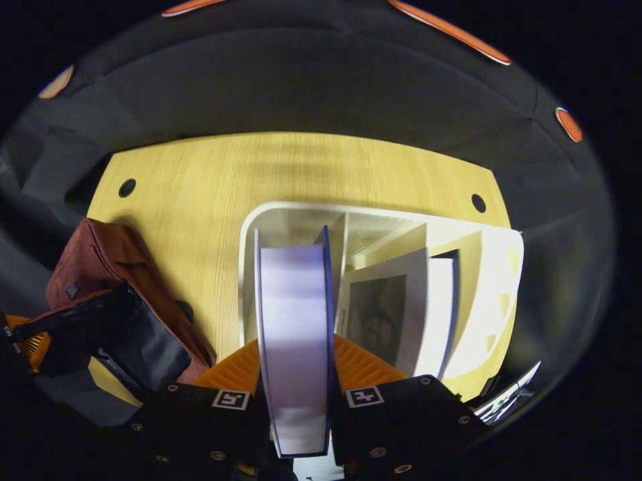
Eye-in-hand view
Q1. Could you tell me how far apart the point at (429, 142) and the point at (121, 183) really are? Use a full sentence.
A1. A string stretched from the point at (429, 142) to the point at (121, 183) would measure 73.1 cm.

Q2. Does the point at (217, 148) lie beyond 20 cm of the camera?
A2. yes

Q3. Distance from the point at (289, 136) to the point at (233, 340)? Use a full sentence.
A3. The point at (289, 136) lies at a distance from the point at (233, 340) of about 45.7 cm.

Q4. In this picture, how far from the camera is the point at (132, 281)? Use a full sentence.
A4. The z-distance from the camera to the point at (132, 281) is 20.3 cm.

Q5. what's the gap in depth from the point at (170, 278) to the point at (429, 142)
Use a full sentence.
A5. The point at (429, 142) is more remote from the camera than the point at (170, 278) by 8.4 cm.

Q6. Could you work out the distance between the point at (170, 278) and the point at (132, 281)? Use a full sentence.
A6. The direct distance between the point at (170, 278) and the point at (132, 281) works out to 10.1 cm.

